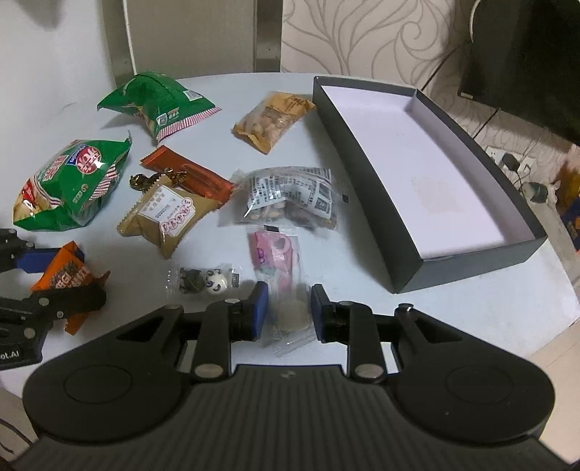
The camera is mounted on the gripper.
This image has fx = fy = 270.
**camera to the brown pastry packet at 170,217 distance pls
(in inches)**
7

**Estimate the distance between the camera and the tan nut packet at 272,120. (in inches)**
10

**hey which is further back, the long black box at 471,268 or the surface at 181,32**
surface at 181,32

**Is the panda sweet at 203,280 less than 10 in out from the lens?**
Yes

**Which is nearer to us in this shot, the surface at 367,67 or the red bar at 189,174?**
red bar at 189,174

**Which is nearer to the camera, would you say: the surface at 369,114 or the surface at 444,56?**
surface at 369,114

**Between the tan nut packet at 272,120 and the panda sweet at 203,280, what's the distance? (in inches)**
7

